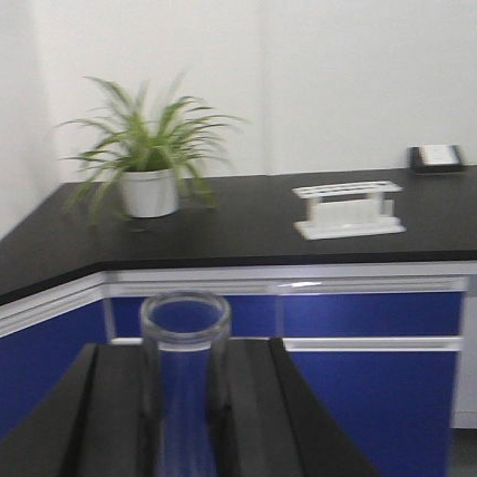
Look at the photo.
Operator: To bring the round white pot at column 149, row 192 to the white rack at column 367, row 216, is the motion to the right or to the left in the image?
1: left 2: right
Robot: 2
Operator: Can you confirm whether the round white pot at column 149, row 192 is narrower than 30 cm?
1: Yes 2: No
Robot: 1
